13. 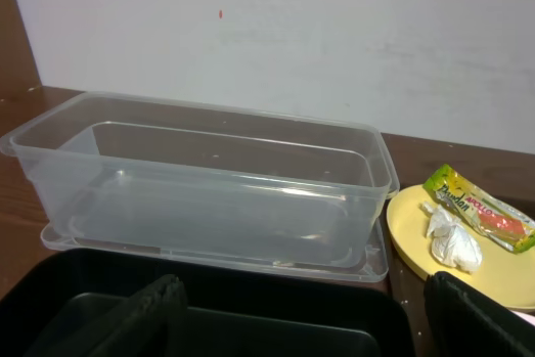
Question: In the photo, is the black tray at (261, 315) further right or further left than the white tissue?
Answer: left

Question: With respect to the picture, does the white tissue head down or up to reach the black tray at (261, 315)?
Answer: down

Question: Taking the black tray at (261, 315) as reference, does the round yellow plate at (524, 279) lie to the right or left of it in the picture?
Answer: right

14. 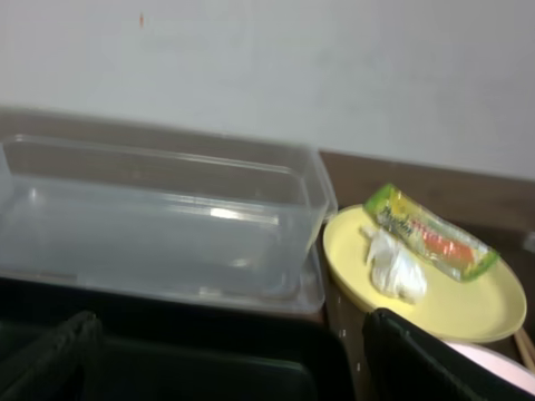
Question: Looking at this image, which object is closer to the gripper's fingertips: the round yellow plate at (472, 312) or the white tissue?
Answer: the white tissue

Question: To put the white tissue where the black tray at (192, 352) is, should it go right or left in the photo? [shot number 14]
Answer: left

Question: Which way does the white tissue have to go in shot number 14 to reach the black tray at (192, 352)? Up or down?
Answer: down

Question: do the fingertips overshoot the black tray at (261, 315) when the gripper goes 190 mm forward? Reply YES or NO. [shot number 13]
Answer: YES

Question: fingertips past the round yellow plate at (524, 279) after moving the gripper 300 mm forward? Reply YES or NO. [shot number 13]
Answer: YES

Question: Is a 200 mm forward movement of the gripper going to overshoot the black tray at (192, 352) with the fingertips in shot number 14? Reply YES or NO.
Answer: YES

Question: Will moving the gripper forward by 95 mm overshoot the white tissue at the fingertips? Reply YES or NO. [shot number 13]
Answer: NO

